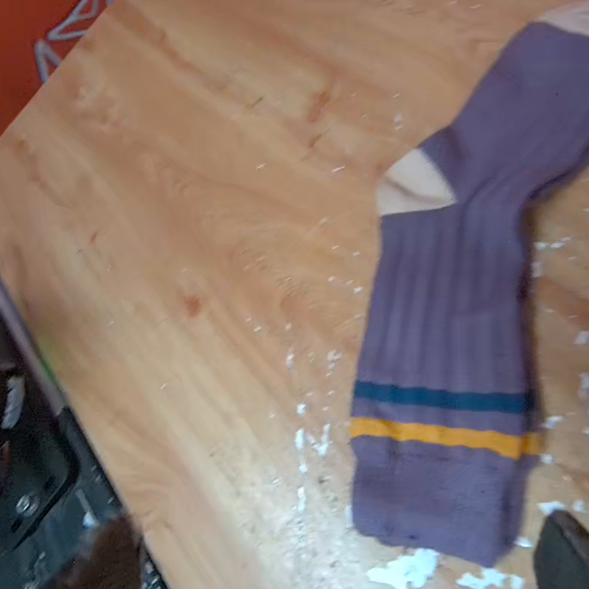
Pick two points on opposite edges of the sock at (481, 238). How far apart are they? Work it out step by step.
True size: about 30.3 cm
Edge pixels: (397, 545), (542, 16)
Size in the image = sqrt((542 - 397)^2 + (545 - 16)^2) = 549 px
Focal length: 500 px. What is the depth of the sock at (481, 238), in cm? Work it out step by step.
Depth = focal length * true size / size in the image = 500 * 30.3 / 549 = 27.6 cm
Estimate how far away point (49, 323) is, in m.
0.407
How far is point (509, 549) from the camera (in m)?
0.236
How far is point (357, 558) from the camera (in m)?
0.262
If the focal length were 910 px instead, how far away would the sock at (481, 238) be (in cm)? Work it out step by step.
Depth = focal length * true size / size in the image = 910 * 30.3 / 549 = 50.2 cm
